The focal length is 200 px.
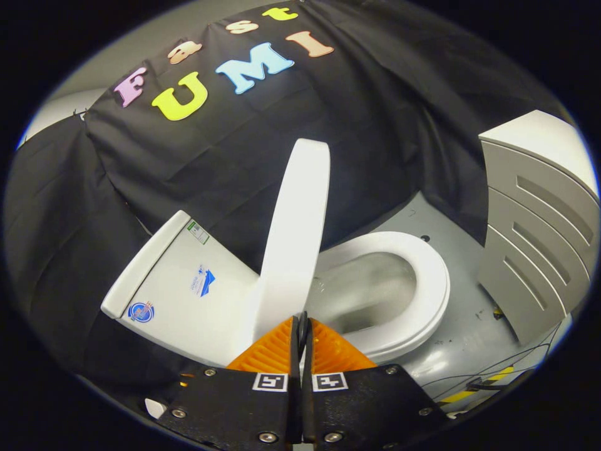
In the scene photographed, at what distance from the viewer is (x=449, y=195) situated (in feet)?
2.649

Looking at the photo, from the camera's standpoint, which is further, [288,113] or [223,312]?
[288,113]

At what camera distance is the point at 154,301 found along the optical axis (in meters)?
0.291

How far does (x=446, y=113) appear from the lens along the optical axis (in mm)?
577

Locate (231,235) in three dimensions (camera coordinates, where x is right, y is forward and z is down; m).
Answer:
(-0.391, 1.115, 0.060)

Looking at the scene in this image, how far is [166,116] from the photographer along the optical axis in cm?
80.9

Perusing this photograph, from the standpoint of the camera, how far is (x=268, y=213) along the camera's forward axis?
3.590ft

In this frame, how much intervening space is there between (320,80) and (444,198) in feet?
3.094

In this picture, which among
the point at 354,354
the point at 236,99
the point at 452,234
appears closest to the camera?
the point at 354,354

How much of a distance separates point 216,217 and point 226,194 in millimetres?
159

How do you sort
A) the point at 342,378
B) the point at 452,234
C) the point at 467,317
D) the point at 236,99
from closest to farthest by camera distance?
the point at 342,378
the point at 467,317
the point at 452,234
the point at 236,99

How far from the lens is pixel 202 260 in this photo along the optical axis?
0.463 m

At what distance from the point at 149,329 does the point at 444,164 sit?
1.233 meters

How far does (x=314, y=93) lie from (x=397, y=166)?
2.126 feet

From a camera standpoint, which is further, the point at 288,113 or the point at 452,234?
the point at 288,113

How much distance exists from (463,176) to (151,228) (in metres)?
1.627

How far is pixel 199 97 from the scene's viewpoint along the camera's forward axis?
2.641 feet

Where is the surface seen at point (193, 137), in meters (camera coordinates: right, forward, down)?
(-0.563, 0.879, -0.535)

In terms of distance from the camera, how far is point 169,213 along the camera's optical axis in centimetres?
97.1

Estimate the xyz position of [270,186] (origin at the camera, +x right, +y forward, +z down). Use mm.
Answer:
(-157, 1035, -232)

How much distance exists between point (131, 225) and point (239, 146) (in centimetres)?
77.5

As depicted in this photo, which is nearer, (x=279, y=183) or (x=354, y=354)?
(x=354, y=354)

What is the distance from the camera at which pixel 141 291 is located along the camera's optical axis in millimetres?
281
